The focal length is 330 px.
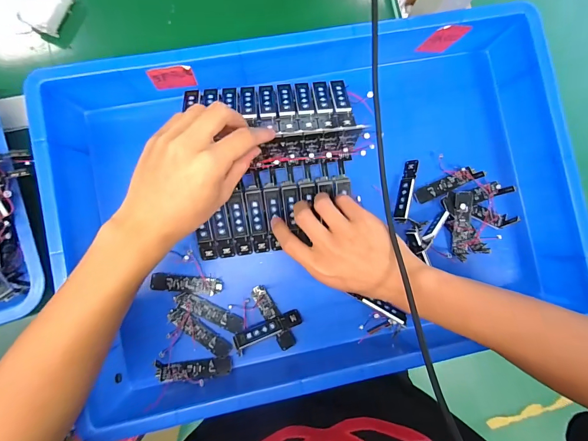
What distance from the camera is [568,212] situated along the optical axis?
0.351 metres

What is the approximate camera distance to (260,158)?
377 mm

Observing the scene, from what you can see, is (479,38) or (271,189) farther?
(479,38)

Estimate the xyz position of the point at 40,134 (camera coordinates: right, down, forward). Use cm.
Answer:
(-24.7, -8.4, 33.2)

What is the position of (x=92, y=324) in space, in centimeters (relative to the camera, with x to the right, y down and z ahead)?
(-15.2, 7.8, 25.8)

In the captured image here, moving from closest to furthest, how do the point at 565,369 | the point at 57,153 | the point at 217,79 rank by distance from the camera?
the point at 565,369 < the point at 57,153 < the point at 217,79

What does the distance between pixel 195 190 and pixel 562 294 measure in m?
0.422

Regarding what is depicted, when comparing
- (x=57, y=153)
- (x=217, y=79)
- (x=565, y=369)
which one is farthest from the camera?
(x=217, y=79)

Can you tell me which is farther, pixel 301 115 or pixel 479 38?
pixel 479 38

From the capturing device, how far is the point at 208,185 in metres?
0.258

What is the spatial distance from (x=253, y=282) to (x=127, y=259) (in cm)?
16.3

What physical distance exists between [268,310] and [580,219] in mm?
359

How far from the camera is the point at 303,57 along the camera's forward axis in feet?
1.292

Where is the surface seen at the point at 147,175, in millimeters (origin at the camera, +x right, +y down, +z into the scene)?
(-114, -35, 261)

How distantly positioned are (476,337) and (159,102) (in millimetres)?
486

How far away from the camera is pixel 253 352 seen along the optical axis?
391 millimetres

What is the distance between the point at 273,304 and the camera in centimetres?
39.3

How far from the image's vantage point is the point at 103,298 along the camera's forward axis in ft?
0.845

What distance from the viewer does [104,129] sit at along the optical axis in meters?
0.426

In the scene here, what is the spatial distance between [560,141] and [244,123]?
340 mm

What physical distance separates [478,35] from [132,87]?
455 millimetres

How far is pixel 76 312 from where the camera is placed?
0.845 ft

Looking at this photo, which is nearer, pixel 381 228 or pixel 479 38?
pixel 381 228
